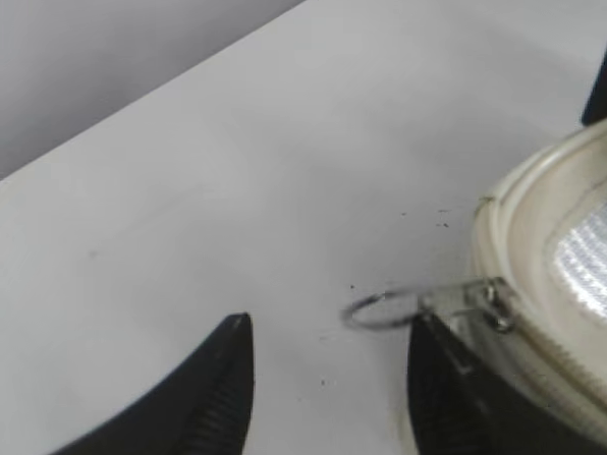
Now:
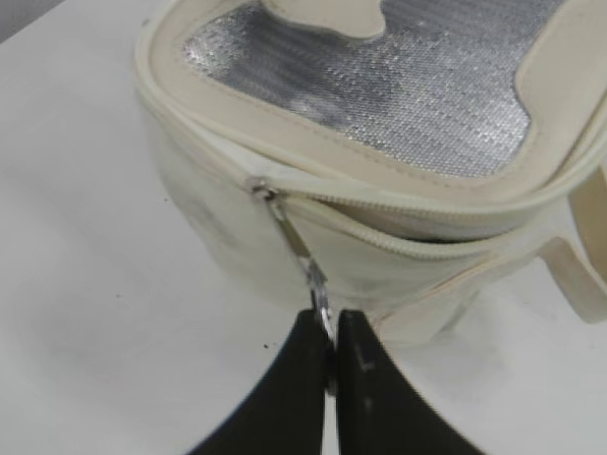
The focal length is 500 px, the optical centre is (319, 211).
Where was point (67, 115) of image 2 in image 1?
[190, 236]
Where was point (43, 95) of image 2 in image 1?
[158, 204]
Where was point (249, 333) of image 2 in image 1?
out of view
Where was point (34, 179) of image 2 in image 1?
[149, 324]
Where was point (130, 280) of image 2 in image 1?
out of view
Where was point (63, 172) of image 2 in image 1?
[188, 319]
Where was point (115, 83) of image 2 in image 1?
[248, 201]
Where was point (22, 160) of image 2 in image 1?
[134, 293]
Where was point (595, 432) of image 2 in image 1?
out of view
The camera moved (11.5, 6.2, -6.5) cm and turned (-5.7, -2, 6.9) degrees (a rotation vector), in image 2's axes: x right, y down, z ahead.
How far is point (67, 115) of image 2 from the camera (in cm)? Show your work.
Same point in image 1: (190, 236)
Lens distortion: small
Without the rotation = (190, 236) rotated by (5.7, 2, -6.9) degrees = (210, 200)
Parallax in x = 210 - 67 = 143 px
Pixels from centre = 210 - 319 = -109 px
Depth = (focal length · move right - pixels from centre · move ahead) / parallax = (500 · 11.5 - (-109) · (-6.5)) / 143 = (5750 - 708.5) / 143 = 5041.5 / 143 = 35.3 cm
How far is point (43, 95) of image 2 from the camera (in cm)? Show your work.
Same point in image 1: (158, 204)
Lens distortion: small
Without the rotation = (158, 204) rotated by (5.7, 2, -6.9) degrees = (174, 173)
Parallax in x = 174 - 43 = 131 px
Pixels from centre = 174 - 319 = -145 px
Depth = (focal length · move right - pixels from centre · move ahead) / parallax = (500 · 11.5 - (-145) · (-6.5)) / 131 = (5750 - 942.5) / 131 = 4807.5 / 131 = 36.7 cm
